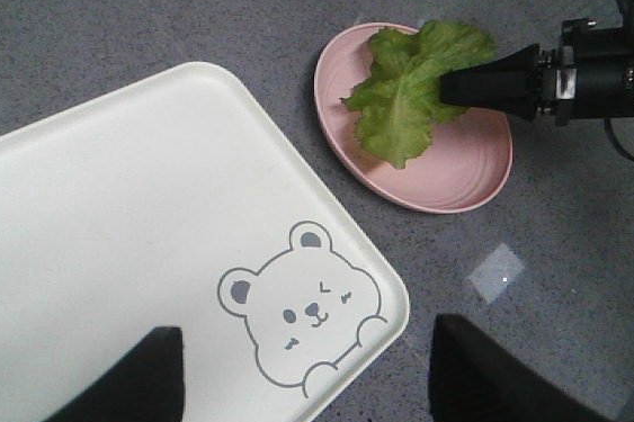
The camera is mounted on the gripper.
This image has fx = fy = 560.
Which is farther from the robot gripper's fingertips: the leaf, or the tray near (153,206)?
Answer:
the leaf
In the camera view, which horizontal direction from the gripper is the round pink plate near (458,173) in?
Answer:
right
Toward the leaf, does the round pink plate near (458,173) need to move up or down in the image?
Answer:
up
